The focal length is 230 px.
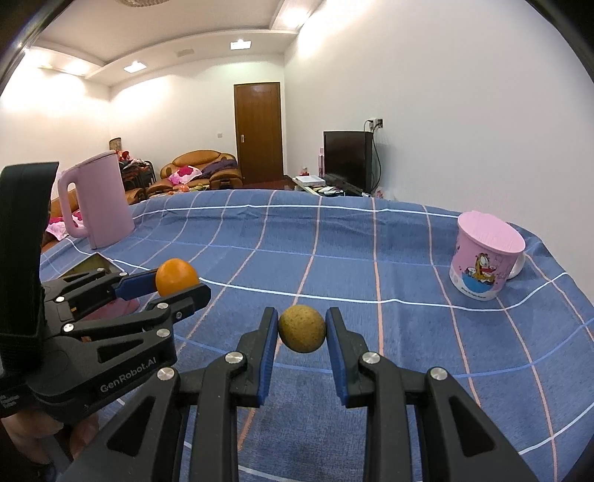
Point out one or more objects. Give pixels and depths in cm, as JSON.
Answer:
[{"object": "pink cartoon cup", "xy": [483, 256], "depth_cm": 19.4}]

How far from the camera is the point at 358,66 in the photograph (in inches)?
52.47

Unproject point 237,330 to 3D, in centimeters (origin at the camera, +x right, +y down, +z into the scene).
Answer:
(-6.0, 7.2, 20.6)

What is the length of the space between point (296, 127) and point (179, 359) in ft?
12.386

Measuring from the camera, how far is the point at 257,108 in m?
3.585

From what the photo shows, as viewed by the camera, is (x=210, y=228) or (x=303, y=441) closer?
(x=303, y=441)

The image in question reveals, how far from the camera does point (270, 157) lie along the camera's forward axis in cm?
412.7

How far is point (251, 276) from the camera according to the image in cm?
28.5

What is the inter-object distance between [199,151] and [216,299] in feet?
13.413

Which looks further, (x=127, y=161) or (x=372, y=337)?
(x=127, y=161)

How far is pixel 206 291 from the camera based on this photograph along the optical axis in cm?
15.5

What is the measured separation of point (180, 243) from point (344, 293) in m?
0.297

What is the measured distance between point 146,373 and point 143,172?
427.8cm

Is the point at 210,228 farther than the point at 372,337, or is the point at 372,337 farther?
the point at 210,228

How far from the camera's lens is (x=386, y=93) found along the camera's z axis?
117.0 centimetres

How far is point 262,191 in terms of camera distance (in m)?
0.410

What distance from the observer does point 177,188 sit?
2.755 meters

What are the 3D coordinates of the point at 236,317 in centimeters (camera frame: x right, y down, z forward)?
(-6.4, 6.3, 22.1)
